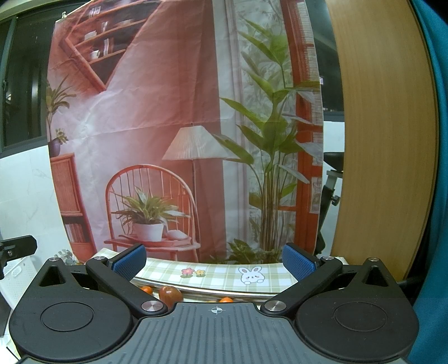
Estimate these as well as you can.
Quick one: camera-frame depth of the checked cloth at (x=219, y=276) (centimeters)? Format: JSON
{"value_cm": 59.5}
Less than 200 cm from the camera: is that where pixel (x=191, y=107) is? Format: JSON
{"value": true}
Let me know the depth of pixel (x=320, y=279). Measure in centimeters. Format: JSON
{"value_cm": 7.0}
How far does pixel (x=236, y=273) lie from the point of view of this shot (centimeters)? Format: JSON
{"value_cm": 60.5}
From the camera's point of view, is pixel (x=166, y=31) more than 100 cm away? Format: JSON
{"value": false}
